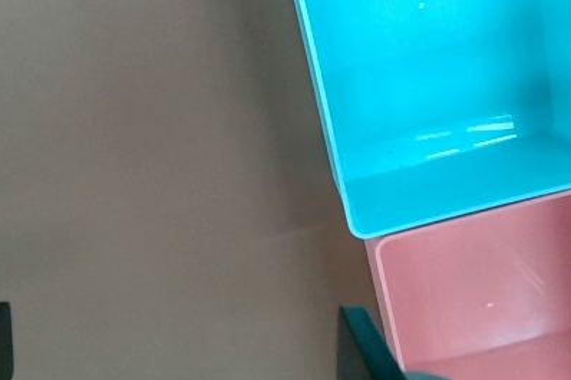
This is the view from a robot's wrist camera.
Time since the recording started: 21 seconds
(1) At what distance from the camera does the blue bin seen at x=444, y=29 appear, in inches?
Solution: 20.2 in.
(2) how far to strafe and how far to raise or lower to aim at the blue bin seen at x=444, y=29
(in inches)
Solution: Right 8.9 in, up 3.9 in.
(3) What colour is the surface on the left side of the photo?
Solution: Brownish grey
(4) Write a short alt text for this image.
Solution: A close view from above of two open plastic containers side by side on a plain surface.
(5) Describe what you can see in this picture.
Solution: Two open plastic bins, one bright blue and one pink, sit next to each other on the right side. The rest of the view is mostly a plain brownish-grey surface. Dark parts that look like gripper fingers show at the lower edges.
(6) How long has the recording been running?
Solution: 21 seconds
